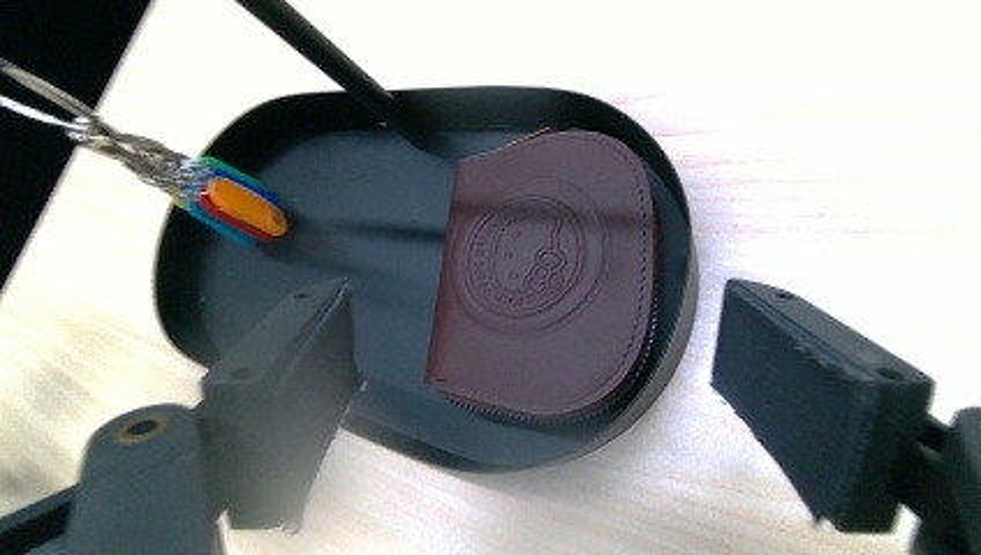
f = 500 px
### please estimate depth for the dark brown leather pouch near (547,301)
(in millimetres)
175 millimetres

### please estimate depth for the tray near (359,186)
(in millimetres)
272 millimetres

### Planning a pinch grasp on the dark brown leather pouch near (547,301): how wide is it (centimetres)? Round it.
8 centimetres

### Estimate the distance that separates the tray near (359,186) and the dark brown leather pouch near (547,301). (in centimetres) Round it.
14 centimetres

